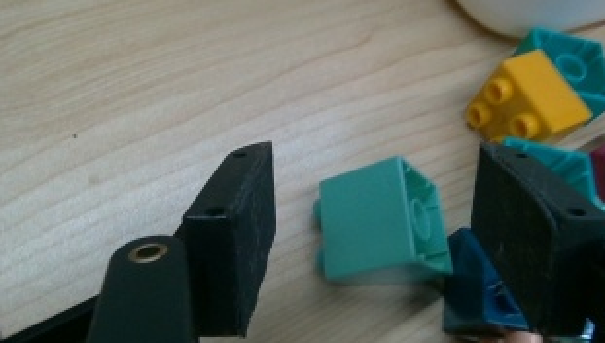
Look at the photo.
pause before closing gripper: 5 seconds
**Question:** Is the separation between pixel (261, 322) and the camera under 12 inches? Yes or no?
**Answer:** yes

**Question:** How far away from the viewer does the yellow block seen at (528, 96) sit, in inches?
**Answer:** 5.4 inches

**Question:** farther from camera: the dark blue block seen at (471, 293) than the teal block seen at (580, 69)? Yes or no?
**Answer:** no

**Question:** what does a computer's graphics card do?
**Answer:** it handles the work of drawing images and video for the screen.

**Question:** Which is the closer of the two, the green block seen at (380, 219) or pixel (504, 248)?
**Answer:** pixel (504, 248)

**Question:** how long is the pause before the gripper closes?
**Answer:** 5 seconds

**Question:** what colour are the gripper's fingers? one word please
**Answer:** black

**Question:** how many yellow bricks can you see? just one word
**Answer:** one

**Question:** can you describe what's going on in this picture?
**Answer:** a black two-fingered gripper is open around a teal toy building brick lying on its side on a light wood-grain surface. more bricks are gathered on the right, including yellow and dark blue ones. part of a white object shows at the top right.

